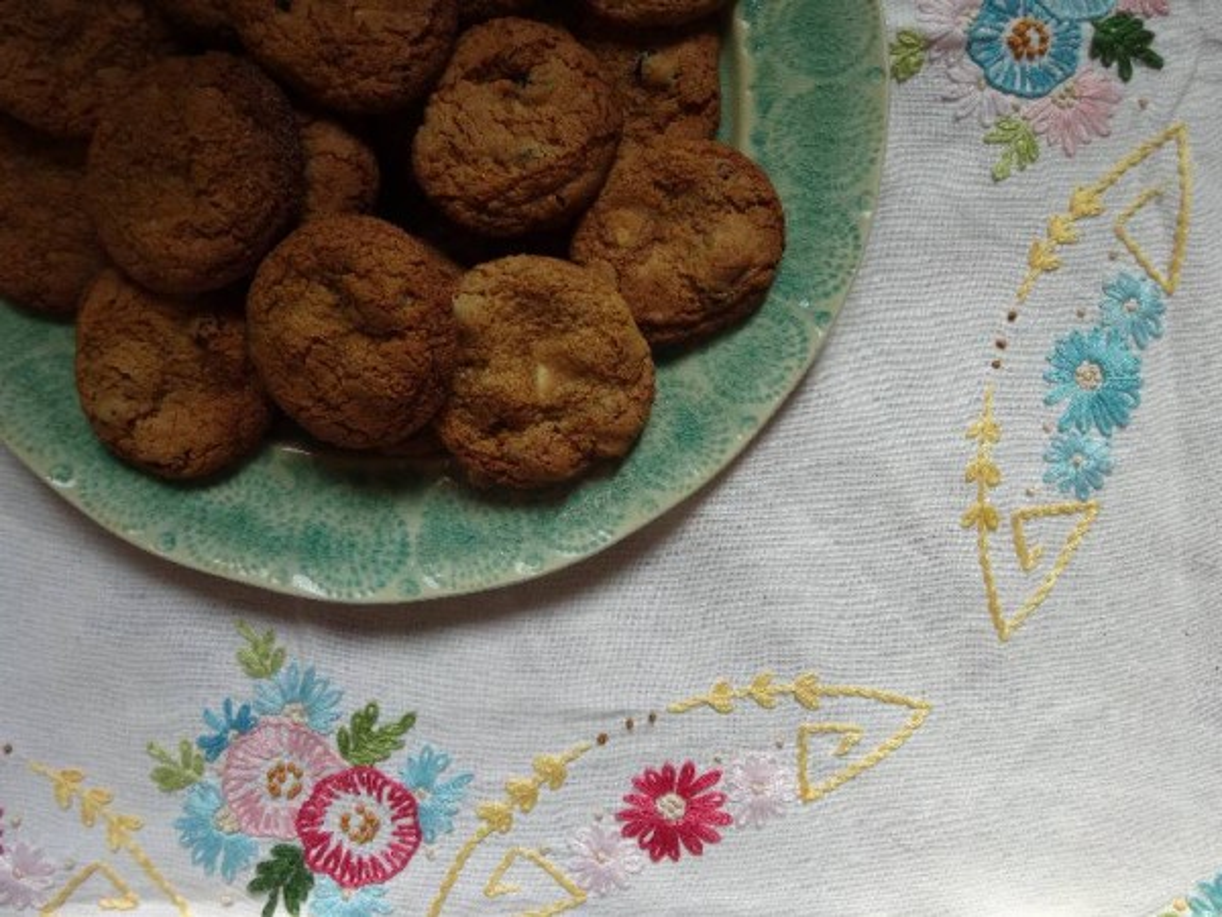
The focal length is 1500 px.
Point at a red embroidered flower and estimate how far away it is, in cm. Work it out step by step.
Pixel: (359, 828)
Edges: (302, 844), (414, 812)
Apparent span = √((414 − 302)² + (844 − 812)²) = 116 px
Actual span ≈ 3.1 cm
Depth = focal length × actual span ÷ apparent span = 1500 × 3.1 ÷ 116 = 40.1 cm
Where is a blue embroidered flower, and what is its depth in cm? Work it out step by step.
Pixel: (1094, 382)
Edges: (1082, 333), (1106, 435)
Apparent span = √((1106 − 1082)² + (435 − 333)²) = 105 px
Actual span ≈ 2.7 cm
Depth = focal length × actual span ÷ apparent span = 1500 × 2.7 ÷ 105 = 38.6 cm
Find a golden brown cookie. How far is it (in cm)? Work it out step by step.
Pixel: (194, 174)
Edges: (153, 288), (237, 58)
Apparent span = √((237 − 153)² + (288 − 58)²) = 245 px
Actual span ≈ 5.8 cm
Depth = focal length × actual span ÷ apparent span = 1500 × 5.8 ÷ 245 = 35.5 cm
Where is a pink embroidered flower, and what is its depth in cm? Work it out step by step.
Pixel: (273, 775)
Edges: (239, 828), (308, 728)
Apparent span = √((308 − 239)² + (828 − 728)²) = 121 px
Actual span ≈ 3.2 cm
Depth = focal length × actual span ÷ apparent span = 1500 × 3.2 ÷ 121 = 39.7 cm
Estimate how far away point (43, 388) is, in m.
0.38
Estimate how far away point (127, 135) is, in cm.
35.5
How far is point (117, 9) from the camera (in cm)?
36.6
